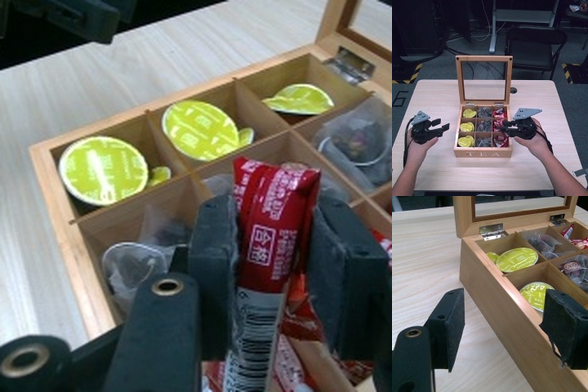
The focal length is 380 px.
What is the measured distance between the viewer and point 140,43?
0.50 meters

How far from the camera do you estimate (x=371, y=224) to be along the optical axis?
0.625 ft

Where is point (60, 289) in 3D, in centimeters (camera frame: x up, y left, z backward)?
(-6.4, 9.1, -27.1)

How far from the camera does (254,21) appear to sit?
504mm

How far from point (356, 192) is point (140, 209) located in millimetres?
120

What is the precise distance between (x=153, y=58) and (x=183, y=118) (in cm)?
23.6

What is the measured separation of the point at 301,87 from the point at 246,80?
0.05 metres

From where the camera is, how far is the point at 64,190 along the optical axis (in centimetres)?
22.7

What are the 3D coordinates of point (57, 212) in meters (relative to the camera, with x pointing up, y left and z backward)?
(-0.009, 0.075, -0.216)

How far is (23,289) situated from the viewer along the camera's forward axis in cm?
27.5

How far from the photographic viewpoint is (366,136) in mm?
232

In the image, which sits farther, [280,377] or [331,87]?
[331,87]

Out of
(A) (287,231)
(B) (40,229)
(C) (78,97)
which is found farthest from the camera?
(C) (78,97)

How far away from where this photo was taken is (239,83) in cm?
27.8

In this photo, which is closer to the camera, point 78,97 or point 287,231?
point 287,231

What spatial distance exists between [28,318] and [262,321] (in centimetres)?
21.5

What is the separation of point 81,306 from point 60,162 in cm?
10.2

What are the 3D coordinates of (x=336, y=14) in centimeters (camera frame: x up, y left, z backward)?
(13.7, -10.6, -27.9)

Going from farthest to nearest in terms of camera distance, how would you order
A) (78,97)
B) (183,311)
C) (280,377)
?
(78,97) > (280,377) > (183,311)

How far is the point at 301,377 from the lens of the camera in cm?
16.7

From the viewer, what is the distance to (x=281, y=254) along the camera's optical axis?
8.8 centimetres

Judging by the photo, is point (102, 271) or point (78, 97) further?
point (78, 97)

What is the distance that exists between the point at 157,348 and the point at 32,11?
0.824 ft
